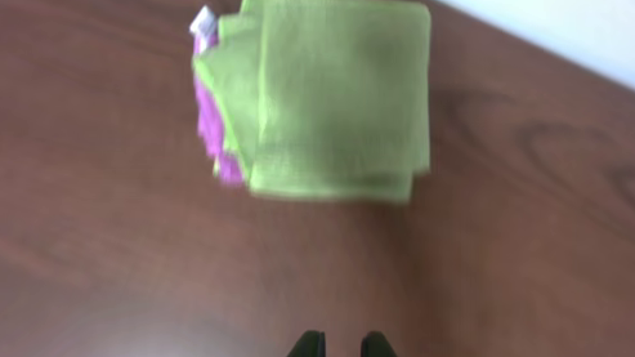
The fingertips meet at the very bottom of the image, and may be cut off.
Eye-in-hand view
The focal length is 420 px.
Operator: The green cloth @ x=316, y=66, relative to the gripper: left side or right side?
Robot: left
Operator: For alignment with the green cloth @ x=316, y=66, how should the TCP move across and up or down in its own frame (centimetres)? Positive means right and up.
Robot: (-1.7, 2.9)
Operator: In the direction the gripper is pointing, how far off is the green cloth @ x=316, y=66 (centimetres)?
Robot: 23.4
